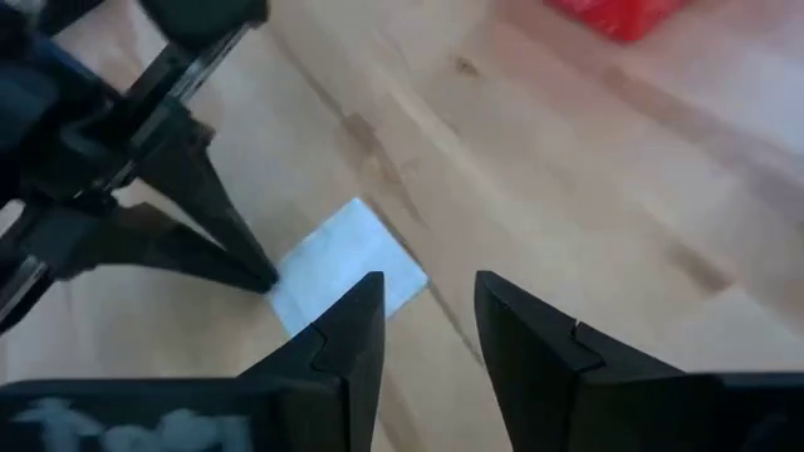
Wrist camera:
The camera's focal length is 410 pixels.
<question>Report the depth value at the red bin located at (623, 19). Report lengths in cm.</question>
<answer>18.2</answer>
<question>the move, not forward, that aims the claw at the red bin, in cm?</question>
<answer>right 9.0, up 7.8</answer>
